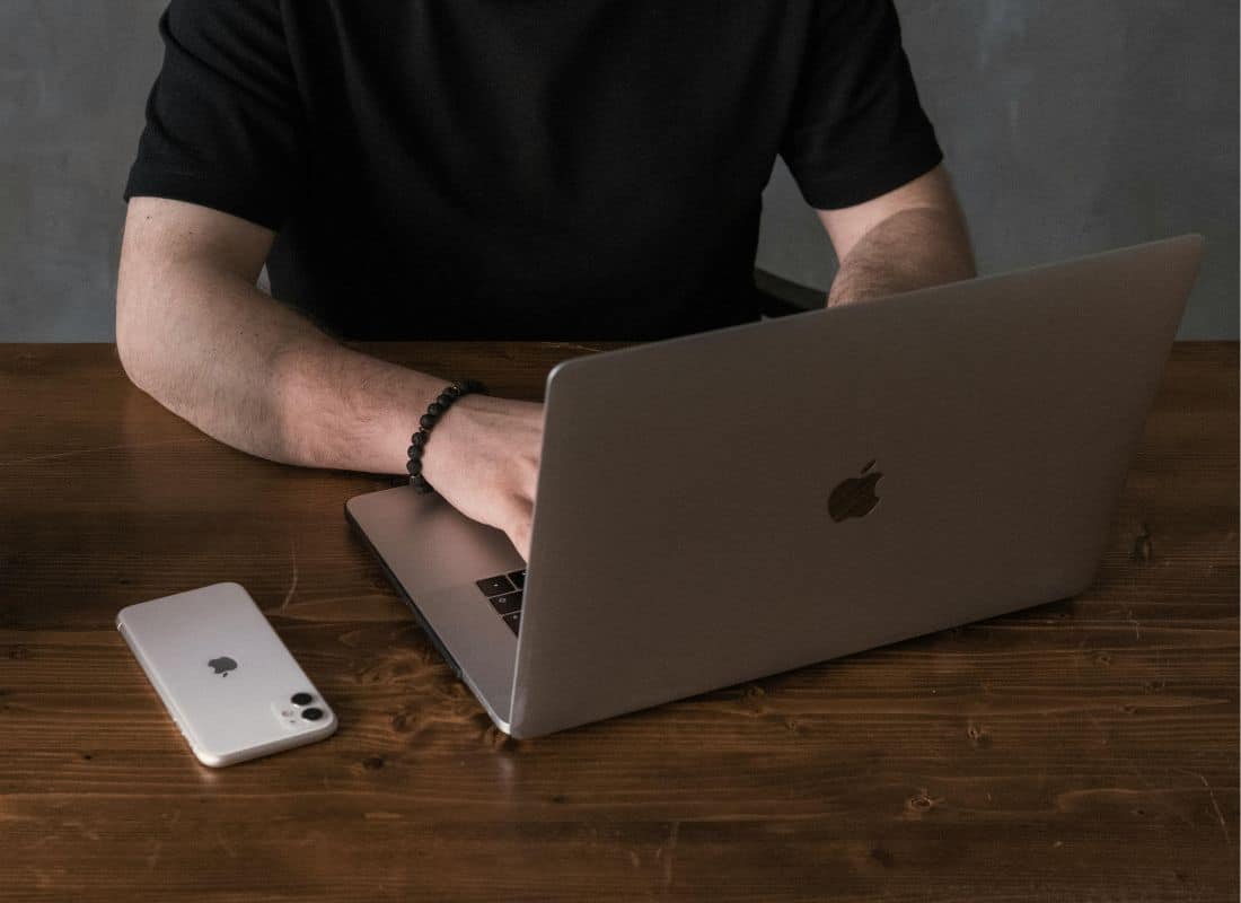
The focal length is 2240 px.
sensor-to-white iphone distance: 47.0 inches
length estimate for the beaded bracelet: 2.8 inches
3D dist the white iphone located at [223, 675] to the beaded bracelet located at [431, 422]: 8.8 inches
